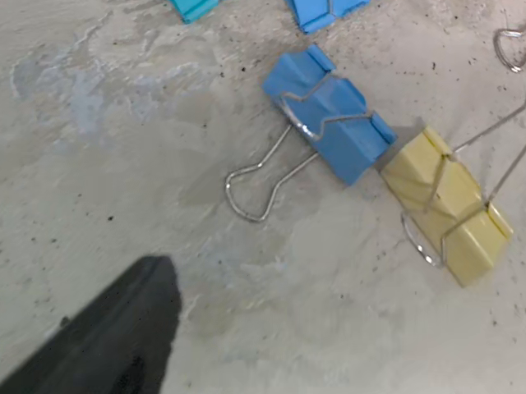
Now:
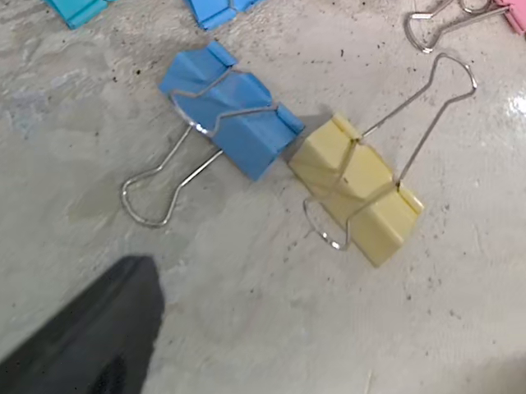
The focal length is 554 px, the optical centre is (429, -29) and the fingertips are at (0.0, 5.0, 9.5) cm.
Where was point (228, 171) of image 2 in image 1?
[323, 174]
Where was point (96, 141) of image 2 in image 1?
[204, 133]
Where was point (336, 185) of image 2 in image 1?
[429, 200]
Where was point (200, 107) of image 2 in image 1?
[304, 110]
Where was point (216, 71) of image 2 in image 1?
[316, 74]
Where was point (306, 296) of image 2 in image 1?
[394, 308]
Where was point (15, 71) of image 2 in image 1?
[135, 59]
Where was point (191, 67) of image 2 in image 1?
[295, 69]
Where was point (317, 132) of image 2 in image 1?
[410, 144]
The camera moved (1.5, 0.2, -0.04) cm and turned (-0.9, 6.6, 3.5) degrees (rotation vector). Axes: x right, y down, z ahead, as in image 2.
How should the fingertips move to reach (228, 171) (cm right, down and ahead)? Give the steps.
Same point in image 1: (323, 174)
Lens distortion: small
Corrected for the turn = (323, 174) rotated by (0.9, -6.6, -3.5) degrees = (269, 178)
Shift in x = 269 − 228 = 41 px
Pixels from centre = 269 − 429 = -160 px
Depth = (focal length × move right − pixels from centre × move ahead) / shift = (554 × 1.5 − (-160) × (-0.04)) / 41 = (831 − 6.4) / 41 = 824.6 / 41 = 20.1 cm
Right of the camera ≈ -7.3 cm
Down from the camera ≈ 6.8 cm
Offset = (right, down, depth) − fingertips = (-7.3, 6.8, 20.1) − (0.0, 5.0, 9.5) = (-7.3, 1.8, 10.6) cm
Between the fingers? no
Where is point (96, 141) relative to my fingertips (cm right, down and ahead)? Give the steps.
Same point in image 1: (204, 133)
Lens distortion: small
Corrected for the turn = (204, 133) rotated by (0.9, -6.6, -3.5) degrees = (138, 148)
Shift in x = 138 − 96 = 42 px
Pixels from centre = 138 − 429 = -291 px
Depth = (focal length × move right − pixels from centre × move ahead) / shift = (554 × 1.5 − (-291) × (-0.04)) / 42 = (831 − 11.64) / 42 = 819.36 / 42 = 19.5 cm
Right of the camera ≈ -11.7 cm
Down from the camera ≈ 5.6 cm
Offset = (right, down, depth) − fingertips = (-11.7, 5.6, 19.5) − (0.0, 5.0, 9.5) = (-11.7, 0.6, 10.0) cm
Between the fingers? no
